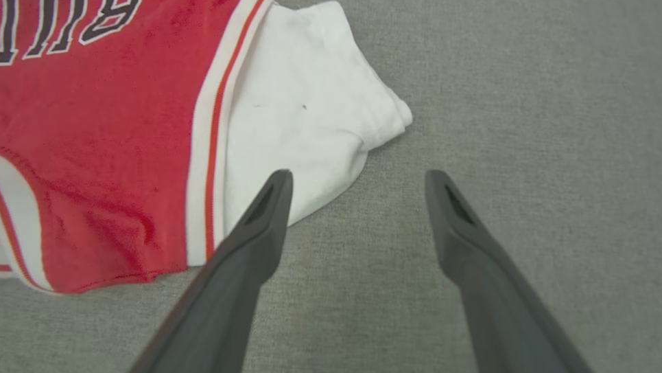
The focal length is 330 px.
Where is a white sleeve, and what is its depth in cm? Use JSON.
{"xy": [317, 110], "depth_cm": 18.2}
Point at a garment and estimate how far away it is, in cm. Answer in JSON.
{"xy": [92, 18], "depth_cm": 20.1}
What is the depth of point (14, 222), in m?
0.141
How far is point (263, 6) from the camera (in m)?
0.198
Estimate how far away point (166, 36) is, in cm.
19.3
